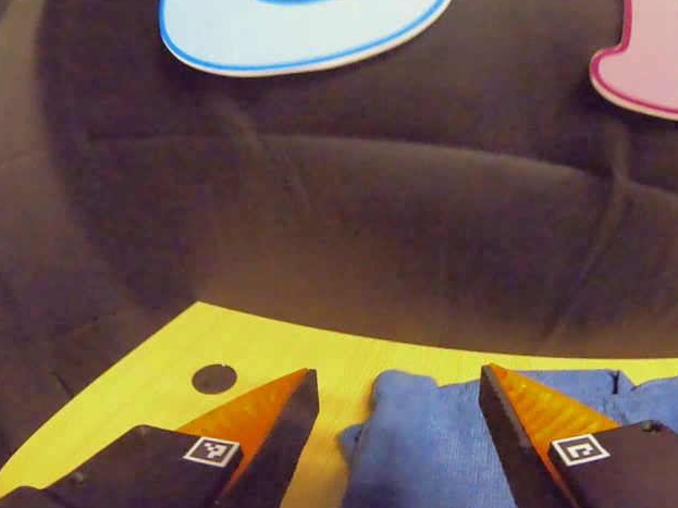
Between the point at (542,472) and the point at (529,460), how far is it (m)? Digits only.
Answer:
0.010
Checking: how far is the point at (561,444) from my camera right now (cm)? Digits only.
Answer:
6.0
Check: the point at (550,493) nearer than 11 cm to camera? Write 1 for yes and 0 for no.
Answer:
1
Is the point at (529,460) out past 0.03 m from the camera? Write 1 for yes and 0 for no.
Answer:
1
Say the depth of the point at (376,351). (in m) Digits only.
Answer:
0.402
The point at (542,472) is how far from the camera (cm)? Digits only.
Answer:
5.9
